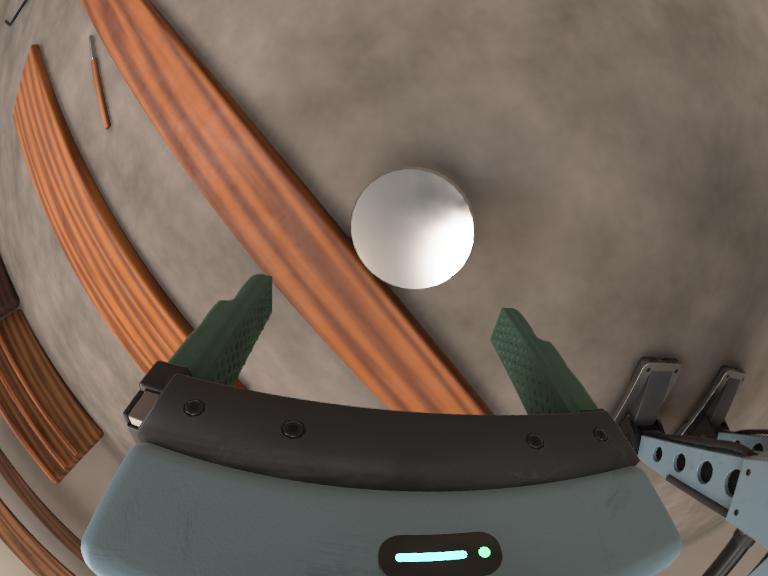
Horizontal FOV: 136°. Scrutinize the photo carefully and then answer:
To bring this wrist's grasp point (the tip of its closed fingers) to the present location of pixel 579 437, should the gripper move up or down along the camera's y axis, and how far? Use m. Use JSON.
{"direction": "down", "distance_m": 0.025}

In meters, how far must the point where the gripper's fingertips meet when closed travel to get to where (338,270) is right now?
0.271

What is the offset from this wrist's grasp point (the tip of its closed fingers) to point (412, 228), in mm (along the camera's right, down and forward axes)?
(22, -60, 110)

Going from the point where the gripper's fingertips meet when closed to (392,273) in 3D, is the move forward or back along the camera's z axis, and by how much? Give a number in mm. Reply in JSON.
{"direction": "forward", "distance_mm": 131}

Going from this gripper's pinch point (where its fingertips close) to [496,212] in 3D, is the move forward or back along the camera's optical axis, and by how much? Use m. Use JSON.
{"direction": "forward", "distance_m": 0.215}

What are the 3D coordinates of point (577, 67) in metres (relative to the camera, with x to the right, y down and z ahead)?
(0.227, -0.259, 0.268)

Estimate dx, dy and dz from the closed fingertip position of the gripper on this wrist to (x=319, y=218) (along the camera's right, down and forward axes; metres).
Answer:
(-0.082, -0.097, 0.239)

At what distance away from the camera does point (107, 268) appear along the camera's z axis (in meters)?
0.540

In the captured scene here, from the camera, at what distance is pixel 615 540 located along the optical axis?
0.113 ft

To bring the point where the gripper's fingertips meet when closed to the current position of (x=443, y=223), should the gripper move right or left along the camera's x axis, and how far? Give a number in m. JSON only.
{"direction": "right", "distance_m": 0.046}

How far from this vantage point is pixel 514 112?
31.3cm

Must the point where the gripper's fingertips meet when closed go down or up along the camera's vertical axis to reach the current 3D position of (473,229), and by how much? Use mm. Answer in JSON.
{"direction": "up", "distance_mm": 58}

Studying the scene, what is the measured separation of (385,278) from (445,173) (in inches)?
5.08

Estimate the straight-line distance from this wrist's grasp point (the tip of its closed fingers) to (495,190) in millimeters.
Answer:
274

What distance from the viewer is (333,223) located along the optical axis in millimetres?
406

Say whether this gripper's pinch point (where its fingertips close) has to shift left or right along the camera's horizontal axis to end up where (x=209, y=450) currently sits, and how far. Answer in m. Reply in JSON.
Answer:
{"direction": "left", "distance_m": 0.032}

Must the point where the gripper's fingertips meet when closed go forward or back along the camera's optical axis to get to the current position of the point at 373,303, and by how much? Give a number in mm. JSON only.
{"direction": "forward", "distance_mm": 270}

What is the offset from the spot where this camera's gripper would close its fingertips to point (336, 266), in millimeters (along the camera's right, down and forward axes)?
(-63, -38, 260)

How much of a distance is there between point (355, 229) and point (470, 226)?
9.7 centimetres

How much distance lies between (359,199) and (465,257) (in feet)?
0.331
